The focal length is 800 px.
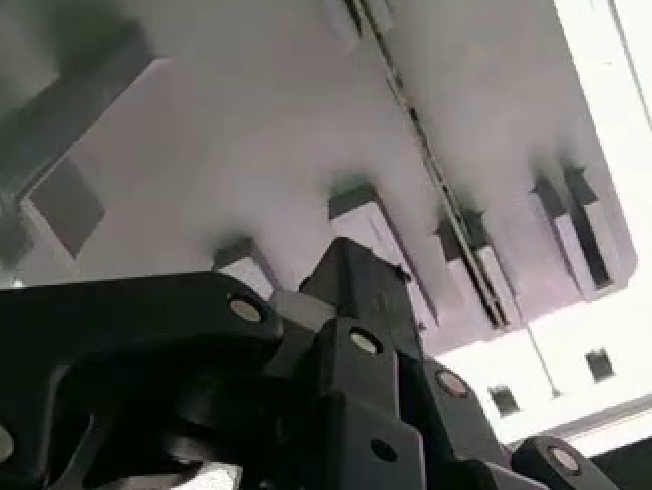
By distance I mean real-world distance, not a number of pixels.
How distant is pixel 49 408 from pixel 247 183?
19.9 cm

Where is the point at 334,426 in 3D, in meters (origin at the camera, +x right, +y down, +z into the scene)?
(0.001, 0.022, 0.094)

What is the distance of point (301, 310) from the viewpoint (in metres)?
0.14

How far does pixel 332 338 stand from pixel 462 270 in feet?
0.49

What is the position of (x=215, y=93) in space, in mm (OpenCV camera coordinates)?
(-36, -48, 262)

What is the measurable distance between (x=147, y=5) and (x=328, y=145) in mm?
71

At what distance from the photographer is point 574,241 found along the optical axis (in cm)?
25.7

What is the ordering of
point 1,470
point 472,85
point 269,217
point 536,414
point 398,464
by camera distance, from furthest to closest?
point 536,414, point 269,217, point 472,85, point 398,464, point 1,470

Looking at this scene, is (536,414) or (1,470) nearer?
(1,470)

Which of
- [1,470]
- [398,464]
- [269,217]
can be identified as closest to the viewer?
[1,470]

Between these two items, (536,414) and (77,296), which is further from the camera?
(536,414)

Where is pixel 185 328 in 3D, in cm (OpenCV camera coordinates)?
(-1.9, 1.1, 10.5)

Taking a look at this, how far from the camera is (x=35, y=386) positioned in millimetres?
81

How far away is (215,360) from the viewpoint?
11.0 cm

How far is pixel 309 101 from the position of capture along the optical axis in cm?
26.3

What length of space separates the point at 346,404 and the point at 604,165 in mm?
201

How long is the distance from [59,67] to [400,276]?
152 mm

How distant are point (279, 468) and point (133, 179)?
18.9 centimetres

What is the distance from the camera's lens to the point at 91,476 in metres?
0.10

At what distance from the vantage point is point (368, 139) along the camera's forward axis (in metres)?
0.27

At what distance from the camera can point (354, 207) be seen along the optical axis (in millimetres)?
268

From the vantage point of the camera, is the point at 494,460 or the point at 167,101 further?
the point at 167,101

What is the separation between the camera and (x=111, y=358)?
0.307 feet
